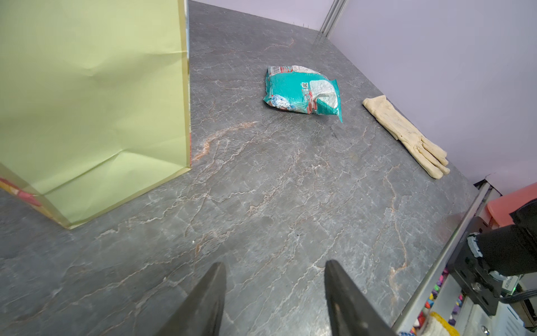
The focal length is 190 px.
Operator: Work out how far the teal packet seen at 301,91 is from the camera's viewpoint.
Robot: 346 mm
Operator: To have my jaws aim straight at the teal packet seen at 301,91, which way in my camera view: up or down?
Robot: up
Operator: Relative to my fingertips, how far to the side is the teal packet seen at 301,91?
Robot: right 58 mm
